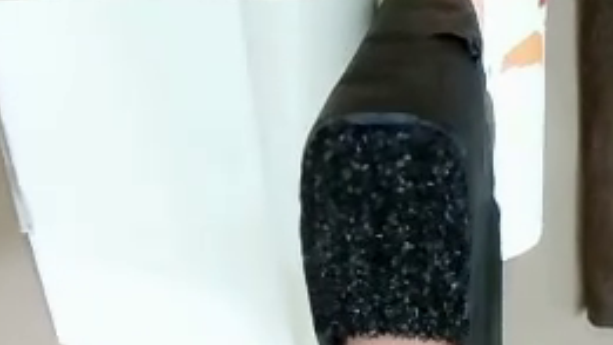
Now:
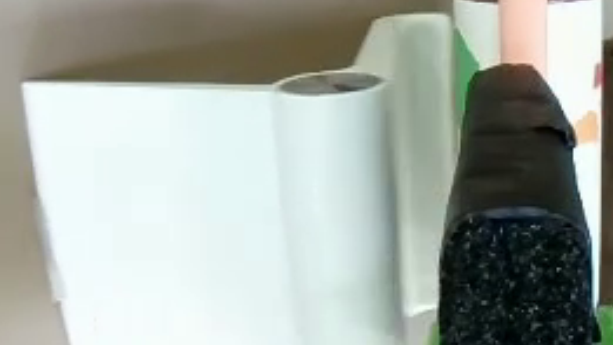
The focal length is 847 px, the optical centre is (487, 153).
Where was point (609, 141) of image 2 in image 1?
[602, 53]
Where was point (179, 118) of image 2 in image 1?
[144, 30]
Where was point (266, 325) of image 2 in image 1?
[243, 252]
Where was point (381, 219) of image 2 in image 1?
hidden
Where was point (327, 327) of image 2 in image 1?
hidden
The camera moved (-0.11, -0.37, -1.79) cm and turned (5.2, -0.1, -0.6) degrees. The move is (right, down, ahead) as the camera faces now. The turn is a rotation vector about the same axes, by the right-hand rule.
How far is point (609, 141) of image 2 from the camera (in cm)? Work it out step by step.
Match in image 1: (602, 53)
Lens distortion: small
Without the rotation = (602, 53) rotated by (-5.2, 0.1, 0.6) degrees = (603, 132)
Shift in y = 132 − 141 = -9 px, too small to triangulate
Depth ≈ 34.3 cm
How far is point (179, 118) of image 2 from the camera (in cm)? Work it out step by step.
Match in image 1: (144, 30)
Lens distortion: too large to triangulate
Depth ≈ 19.6 cm
